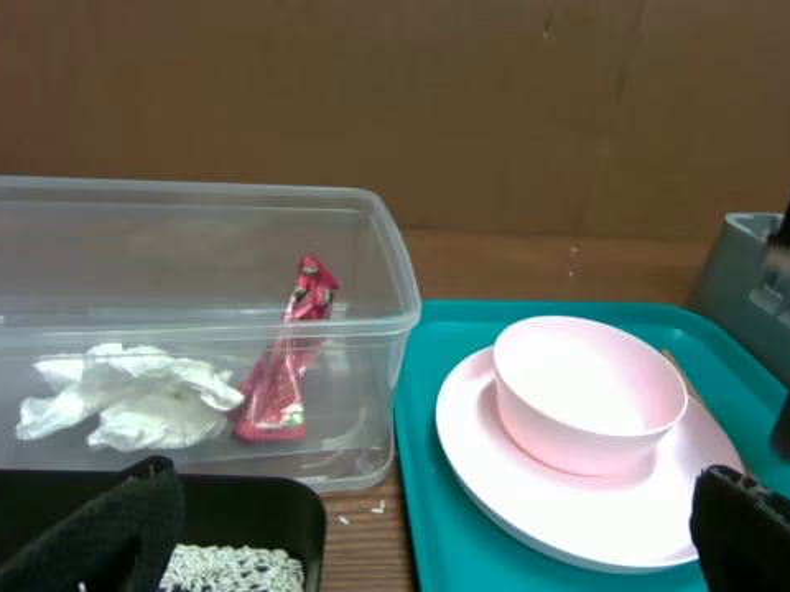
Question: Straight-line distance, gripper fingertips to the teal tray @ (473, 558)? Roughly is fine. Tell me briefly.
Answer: Around 20 centimetres to the teal tray @ (473, 558).

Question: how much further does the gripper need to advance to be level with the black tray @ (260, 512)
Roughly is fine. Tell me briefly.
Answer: The black tray @ (260, 512) is 11 centimetres ahead.

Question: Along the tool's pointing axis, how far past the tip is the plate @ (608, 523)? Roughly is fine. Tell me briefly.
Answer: Approx. 13 centimetres.

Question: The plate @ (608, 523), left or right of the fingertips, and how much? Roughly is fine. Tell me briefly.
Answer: 9 centimetres to the right.

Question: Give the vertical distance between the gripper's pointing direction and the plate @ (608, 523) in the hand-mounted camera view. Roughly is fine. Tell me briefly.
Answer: Around 16 centimetres down, I think.

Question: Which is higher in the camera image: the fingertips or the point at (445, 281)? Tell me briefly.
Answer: In the camera image, the point at (445, 281) appears higher than the fingertips.

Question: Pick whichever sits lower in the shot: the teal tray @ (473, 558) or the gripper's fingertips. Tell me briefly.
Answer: In the shot, the teal tray @ (473, 558) appears lower than the gripper's fingertips.

